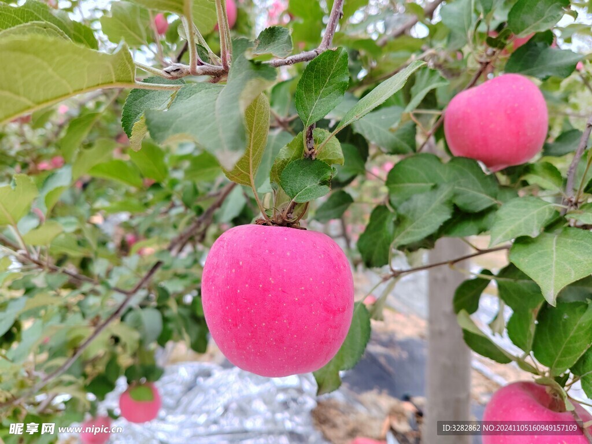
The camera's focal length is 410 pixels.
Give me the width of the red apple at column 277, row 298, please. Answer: 9.1 cm wide.
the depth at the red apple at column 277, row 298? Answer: I'd say 22.9 cm.
